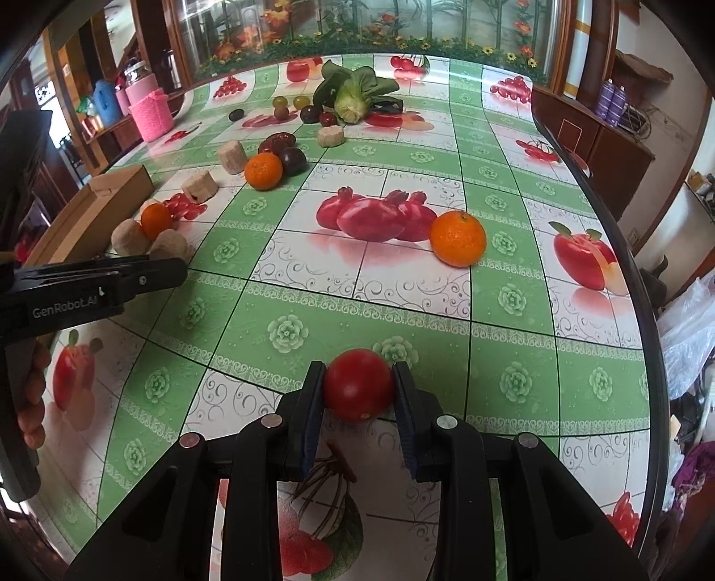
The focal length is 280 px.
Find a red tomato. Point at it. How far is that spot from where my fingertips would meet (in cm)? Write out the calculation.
Where the fingertips would meet: at (357, 374), depth ~ 12.9 cm
Red tomato: at (359, 385), depth ~ 9.8 cm
Ahead = object depth - fingertip depth = 9.8 - 12.9 = -3.1 cm
Right of the fingertips ~ 0.0 cm
Down from the fingertips ~ -0.5 cm
Straight-line distance = sqrt(ahead**2 + right**2 + down**2) = sqrt((-3.1)**2 + 0.0**2 + (-0.5)**2) = 3.1 cm
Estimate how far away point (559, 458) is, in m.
0.093
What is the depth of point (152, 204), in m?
0.178
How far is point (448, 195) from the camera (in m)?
0.202
